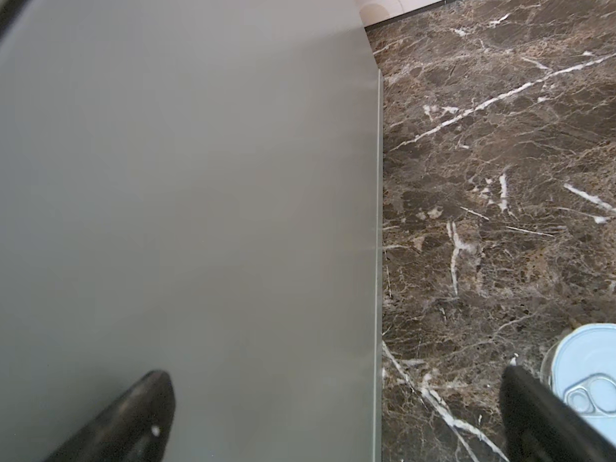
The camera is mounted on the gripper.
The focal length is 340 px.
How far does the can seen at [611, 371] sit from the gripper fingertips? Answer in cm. 22.1
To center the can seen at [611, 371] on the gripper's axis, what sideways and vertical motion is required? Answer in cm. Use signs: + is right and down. 17.8, 10.3
